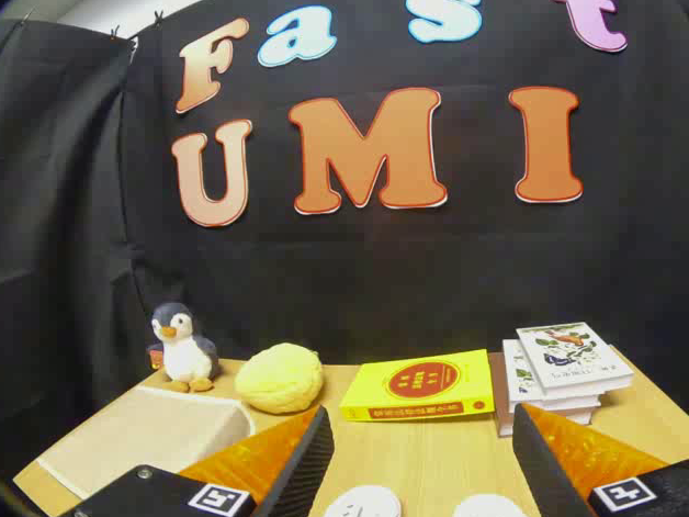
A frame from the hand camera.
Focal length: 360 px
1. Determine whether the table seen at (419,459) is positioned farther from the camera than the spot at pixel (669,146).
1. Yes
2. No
2
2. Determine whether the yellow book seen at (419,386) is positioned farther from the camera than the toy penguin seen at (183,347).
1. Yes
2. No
2
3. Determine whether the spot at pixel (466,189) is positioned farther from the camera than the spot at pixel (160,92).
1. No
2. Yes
1
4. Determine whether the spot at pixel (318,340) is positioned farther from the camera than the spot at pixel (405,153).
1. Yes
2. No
1
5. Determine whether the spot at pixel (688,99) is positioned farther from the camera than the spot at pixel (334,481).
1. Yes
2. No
1
